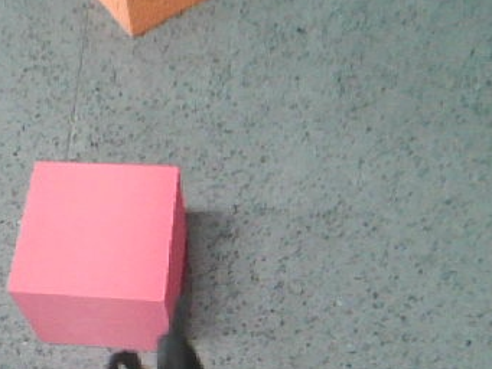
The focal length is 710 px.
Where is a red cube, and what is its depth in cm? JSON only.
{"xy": [95, 277], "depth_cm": 27.2}
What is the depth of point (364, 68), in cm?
38.4
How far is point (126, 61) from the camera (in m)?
0.405
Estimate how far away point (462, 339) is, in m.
0.305
